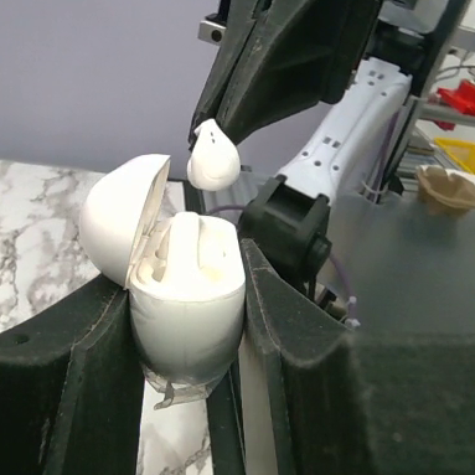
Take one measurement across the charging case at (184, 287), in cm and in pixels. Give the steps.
Physical span: about 4.8 cm
Endpoints: (121, 166), (227, 369)
Span in pixels = sqrt((227 - 121)^2 + (369 - 166)^2) = 229 px
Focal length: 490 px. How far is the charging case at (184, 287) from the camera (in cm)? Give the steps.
Depth = focal length * physical span / span in pixels = 490 * 4.8 / 229 = 10.3 cm
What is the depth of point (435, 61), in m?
0.524
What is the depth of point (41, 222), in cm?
58.5
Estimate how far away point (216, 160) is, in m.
0.151
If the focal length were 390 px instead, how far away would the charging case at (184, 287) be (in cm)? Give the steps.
Depth = focal length * physical span / span in pixels = 390 * 4.8 / 229 = 8.2 cm
